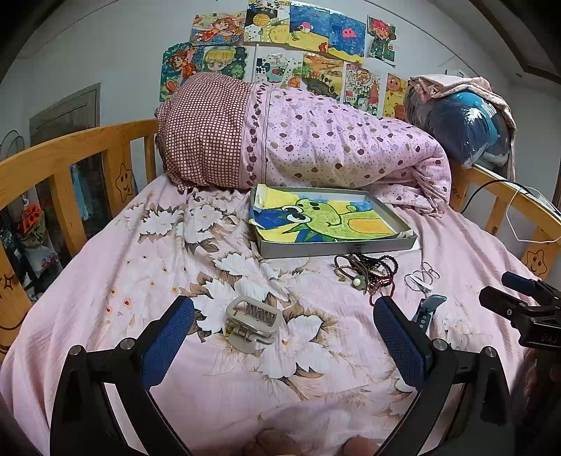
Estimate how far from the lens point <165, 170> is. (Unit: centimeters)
Point <165, 170> sits about 60.4 centimeters away.
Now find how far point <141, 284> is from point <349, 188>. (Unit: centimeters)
Looks like 56.9 centimeters.
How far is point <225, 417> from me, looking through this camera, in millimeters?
Looks like 137 millimeters.
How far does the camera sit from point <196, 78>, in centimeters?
It's 54.6 centimeters away.
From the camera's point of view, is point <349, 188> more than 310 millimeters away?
Yes
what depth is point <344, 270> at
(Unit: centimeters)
35.0 centimeters, roughly.
